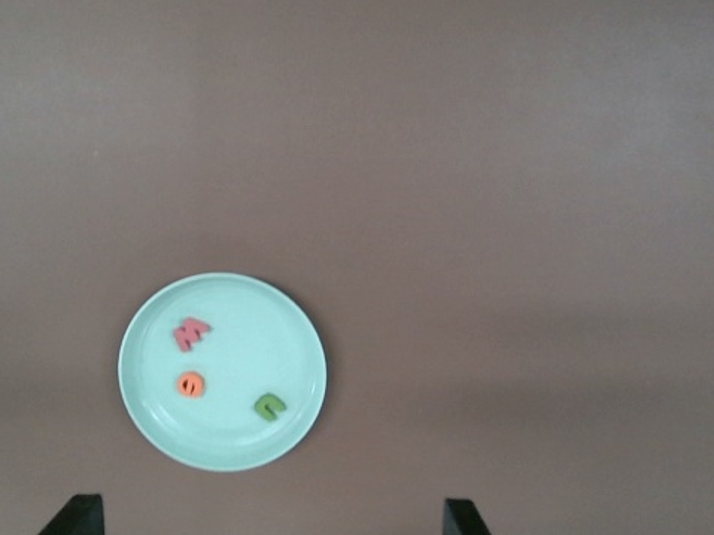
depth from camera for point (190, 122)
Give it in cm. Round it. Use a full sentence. From the lens, point (190, 122) is about 53 cm away.
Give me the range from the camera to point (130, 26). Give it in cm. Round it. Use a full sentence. Point (130, 26) lies at roughly 51 cm from the camera.
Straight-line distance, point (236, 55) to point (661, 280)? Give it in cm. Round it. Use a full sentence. The 3D distance between point (236, 55) and point (661, 280) comes to 45 cm.
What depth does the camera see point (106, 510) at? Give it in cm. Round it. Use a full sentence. Measured from the camera, point (106, 510) is 58 cm away.
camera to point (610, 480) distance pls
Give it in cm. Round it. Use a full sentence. The range from the camera to point (610, 480) is 61 cm.
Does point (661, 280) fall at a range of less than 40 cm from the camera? nope
